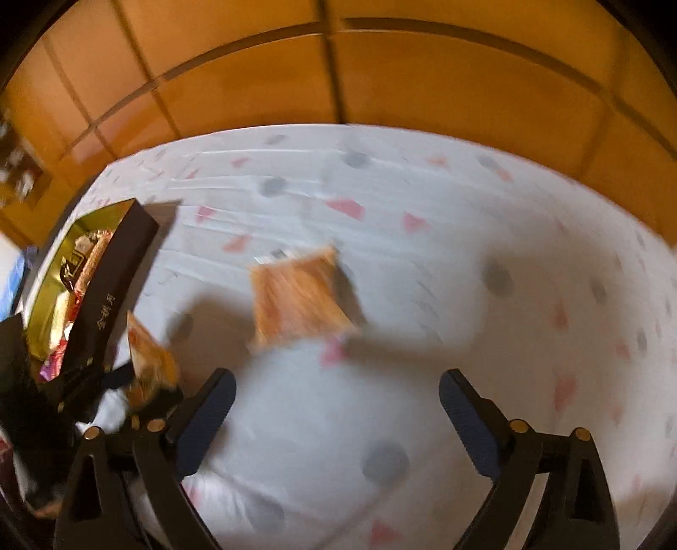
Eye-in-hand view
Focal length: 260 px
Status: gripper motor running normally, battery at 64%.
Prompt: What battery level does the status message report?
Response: The status message reports a battery level of 64%.

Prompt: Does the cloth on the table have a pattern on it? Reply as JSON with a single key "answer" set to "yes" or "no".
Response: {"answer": "yes"}

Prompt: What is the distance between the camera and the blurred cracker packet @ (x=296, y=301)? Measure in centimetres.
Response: About 17.8 cm.

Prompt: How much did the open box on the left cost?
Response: Can't tell from the photo.

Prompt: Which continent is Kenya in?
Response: Africa

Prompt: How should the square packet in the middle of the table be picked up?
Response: Gently by its edges, without crushing it.

